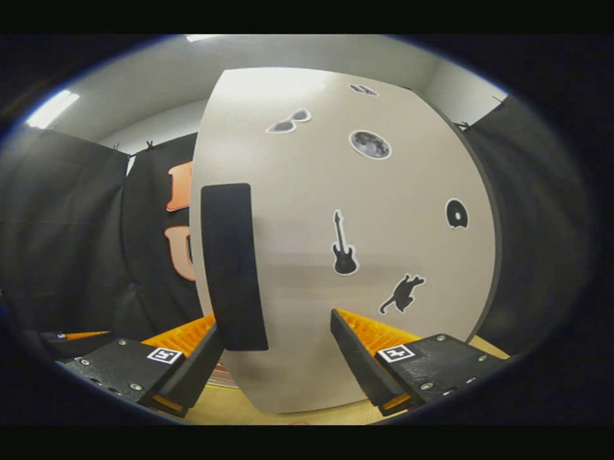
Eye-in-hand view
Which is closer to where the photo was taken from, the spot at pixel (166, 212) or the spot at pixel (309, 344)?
the spot at pixel (309, 344)
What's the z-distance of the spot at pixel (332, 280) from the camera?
15.7 cm
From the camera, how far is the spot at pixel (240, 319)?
11.2 cm
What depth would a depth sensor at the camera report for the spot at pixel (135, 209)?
61.1 cm
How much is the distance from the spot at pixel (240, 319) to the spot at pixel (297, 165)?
14.1 cm
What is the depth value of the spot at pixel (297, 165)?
16.3 cm
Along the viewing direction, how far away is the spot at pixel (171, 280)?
63.3 cm
